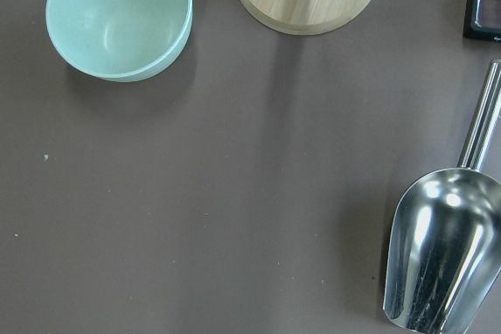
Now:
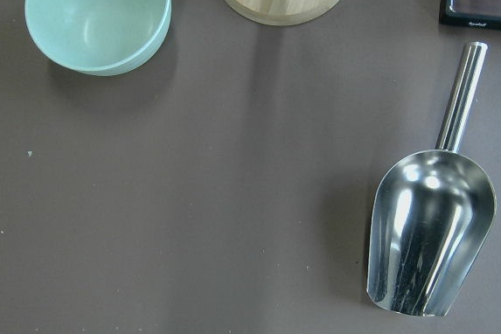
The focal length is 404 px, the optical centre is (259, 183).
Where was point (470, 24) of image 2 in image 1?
[495, 38]
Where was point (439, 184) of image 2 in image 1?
[460, 202]
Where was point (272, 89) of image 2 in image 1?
[291, 99]
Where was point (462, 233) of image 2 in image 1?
[482, 252]
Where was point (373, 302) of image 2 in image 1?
[389, 320]
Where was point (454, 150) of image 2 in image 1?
[477, 169]
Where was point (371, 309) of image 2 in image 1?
[386, 326]
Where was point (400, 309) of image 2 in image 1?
[416, 328]
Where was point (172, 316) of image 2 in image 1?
[184, 325]
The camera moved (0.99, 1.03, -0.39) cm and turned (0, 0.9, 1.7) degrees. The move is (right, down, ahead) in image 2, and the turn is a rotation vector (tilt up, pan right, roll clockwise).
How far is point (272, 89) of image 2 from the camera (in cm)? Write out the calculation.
In image 1: (291, 99)
Lens distortion: small
With the camera's turn undone = (291, 99) rotated by (0, -0.9, -1.7) degrees = (282, 98)
Shift in x = 282 − 272 = 10 px
Pixels from centre = 282 − 259 = 23 px
Depth = (focal length × move right − pixels from centre × move ahead) / shift = (404 × 0.99 − 23 × (-0.39)) / 10 = (399.96 − (-8.97)) / 10 = 408.93 / 10 = 40.9 cm
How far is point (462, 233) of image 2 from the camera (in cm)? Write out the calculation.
In image 1: (482, 252)
Lens distortion: small
With the camera's turn undone = (482, 252) rotated by (0, -0.9, -1.7) degrees = (476, 245)
Shift in x = 476 − 462 = 14 px
Pixels from centre = 476 − 259 = 217 px
Depth = (focal length × move right − pixels from centre × move ahead) / shift = (404 × 0.99 − 217 × (-0.39)) / 14 = (399.96 − (-84.63)) / 14 = 484.59 / 14 = 34.6 cm
